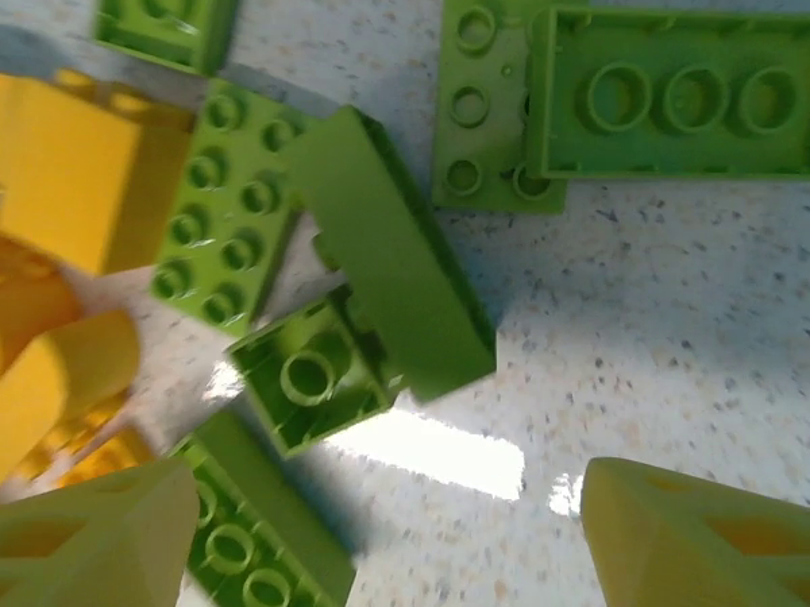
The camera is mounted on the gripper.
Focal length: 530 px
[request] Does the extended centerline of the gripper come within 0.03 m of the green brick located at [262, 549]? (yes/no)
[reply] no
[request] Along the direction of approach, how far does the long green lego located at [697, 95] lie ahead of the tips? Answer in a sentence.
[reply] The long green lego located at [697, 95] lies ahead of the gripper tips, along the gripper axis, by 0.045 m.
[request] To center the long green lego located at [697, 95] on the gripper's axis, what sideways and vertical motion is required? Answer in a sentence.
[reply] Lining the jaws up with the long green lego located at [697, 95] requires a translation of 0.063 m right and 0.060 m up.
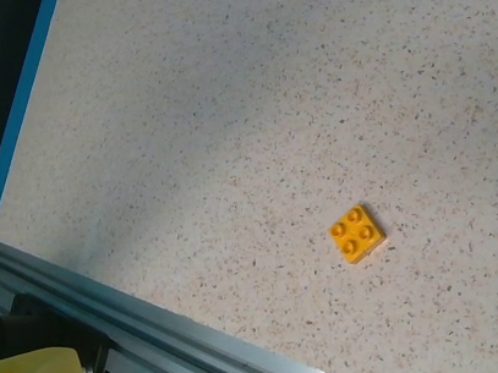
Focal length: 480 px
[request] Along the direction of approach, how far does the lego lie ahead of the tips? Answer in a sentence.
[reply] The lego lies ahead of the gripper tips, along the gripper axis, by 0.225 m.
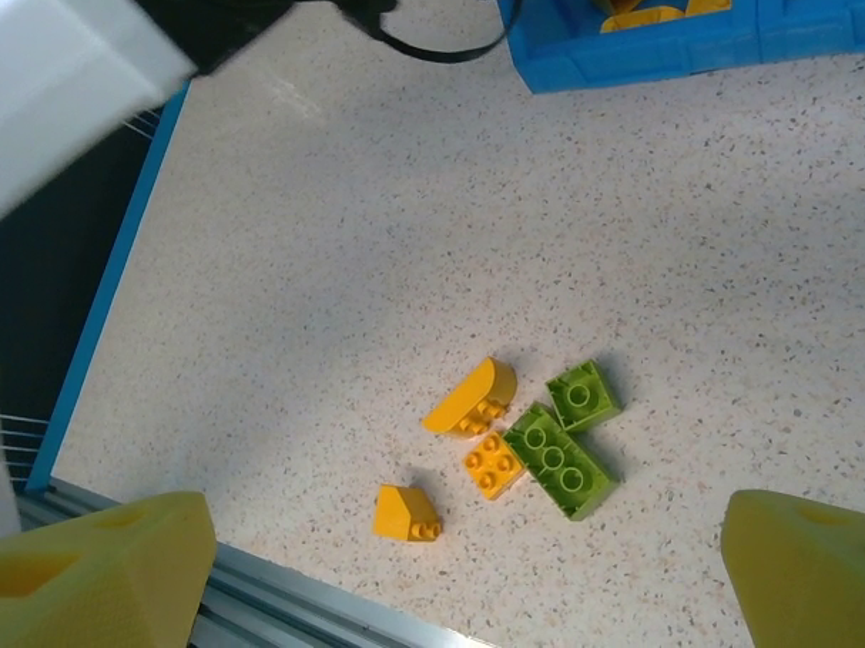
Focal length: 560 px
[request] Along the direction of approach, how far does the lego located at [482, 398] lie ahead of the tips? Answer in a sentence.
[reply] The lego located at [482, 398] lies ahead of the gripper tips, along the gripper axis, by 0.217 m.
